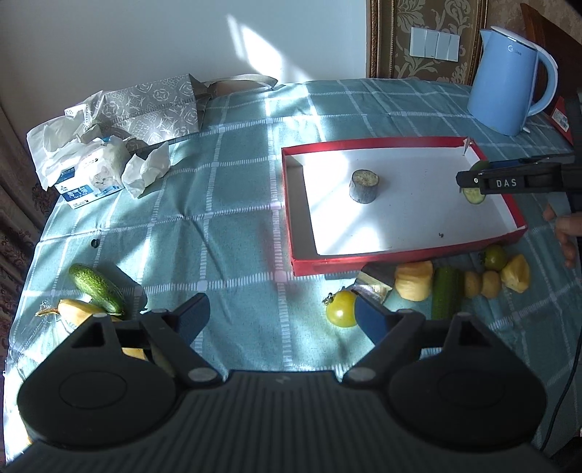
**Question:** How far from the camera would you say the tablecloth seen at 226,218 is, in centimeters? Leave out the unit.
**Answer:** 34

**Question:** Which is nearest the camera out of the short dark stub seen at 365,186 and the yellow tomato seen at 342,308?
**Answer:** yellow tomato

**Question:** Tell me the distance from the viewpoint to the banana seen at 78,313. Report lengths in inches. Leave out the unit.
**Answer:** 9

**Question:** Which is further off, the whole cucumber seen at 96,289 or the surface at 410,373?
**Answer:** whole cucumber seen at 96,289

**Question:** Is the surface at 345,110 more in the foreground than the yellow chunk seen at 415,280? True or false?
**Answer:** false

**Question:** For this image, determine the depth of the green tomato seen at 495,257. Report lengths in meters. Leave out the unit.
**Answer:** 0.24

